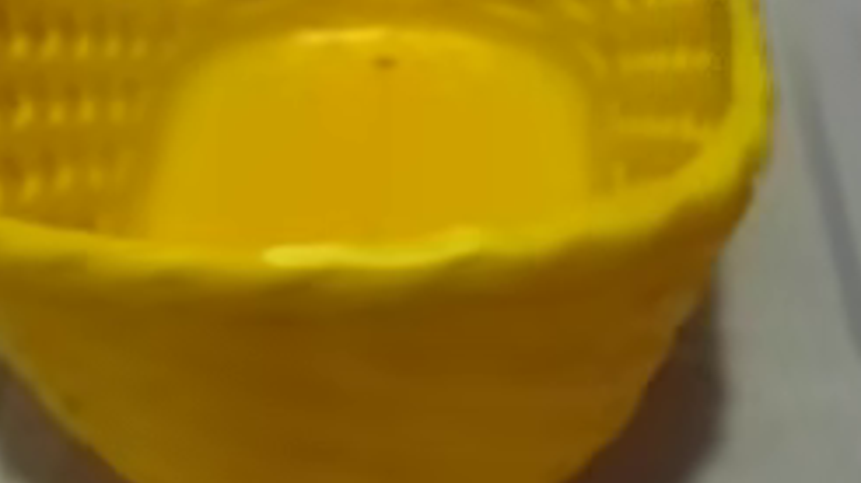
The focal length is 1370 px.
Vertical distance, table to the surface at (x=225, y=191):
0.0 in
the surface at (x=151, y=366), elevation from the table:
3.1 in
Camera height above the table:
10.4 in
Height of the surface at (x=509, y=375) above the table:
2.9 in
